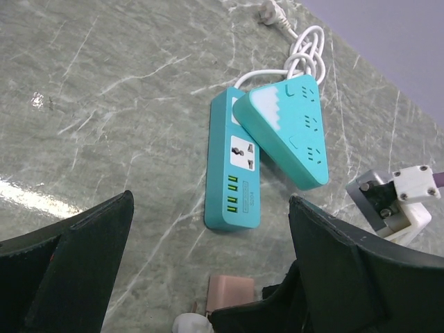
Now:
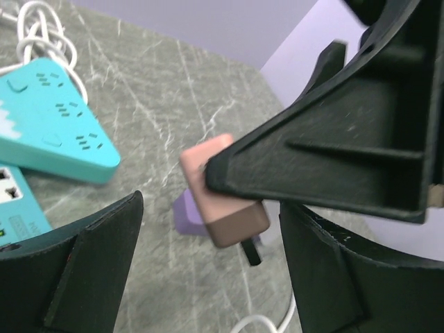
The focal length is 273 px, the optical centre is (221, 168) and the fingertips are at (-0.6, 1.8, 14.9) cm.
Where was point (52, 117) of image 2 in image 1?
[300, 124]
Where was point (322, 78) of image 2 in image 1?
out of view
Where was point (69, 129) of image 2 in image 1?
[306, 139]
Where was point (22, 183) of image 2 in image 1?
[257, 161]
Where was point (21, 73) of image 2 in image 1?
[294, 82]
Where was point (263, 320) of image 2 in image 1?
out of view
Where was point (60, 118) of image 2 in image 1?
[304, 127]
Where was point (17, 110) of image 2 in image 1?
[283, 109]
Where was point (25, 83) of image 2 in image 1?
[294, 91]
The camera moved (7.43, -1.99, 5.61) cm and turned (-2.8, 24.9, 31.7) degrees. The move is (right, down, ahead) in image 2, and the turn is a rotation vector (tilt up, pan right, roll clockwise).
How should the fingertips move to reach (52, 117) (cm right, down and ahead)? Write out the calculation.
In image 1: (300, 124)
Lens distortion: small
With the camera's turn undone = (300, 124) rotated by (2.8, -24.9, -31.7) degrees = (146, 108)
Shift in x = 146 - 52 = 94 px
Pixels from centre = 146 - 221 = -75 px
Depth = (focal length × move right - pixels from centre × move ahead) / shift = (273 × 7.43 - (-75) × 5.61) / 94 = (2028.39 - (-420.75)) / 94 = 2449.14 / 94 = 26.1 cm
Right of the camera ≈ -16.4 cm
Down from the camera ≈ -4.9 cm
Offset = (right, down, depth) - fingertips = (-16.4, -4.9, 26.1) - (-0.6, 1.8, 14.9) = (-15.8, -6.7, 11.2) cm
Is that point where the fingertips would close? no
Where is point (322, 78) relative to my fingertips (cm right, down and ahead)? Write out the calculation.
In image 1: out of view, so can't triangulate
Estimated depth ≈ 16.2 cm
Right of the camera = (x - centre x) × depth / focal length = (322 - 221) × 16.2 / 273 = 6.0 cm
Down from the camera = (y - centre y) × depth / focal length = (78 - 168) × 16.2 / 273 = -5.3 cm
Offset = (right, down, depth) - fingertips = (6.0, -5.3, 16.2) - (-0.6, 1.8, 14.9) = (6.6, -7.1, 1.3) cm
Is that point where the fingertips would close? no
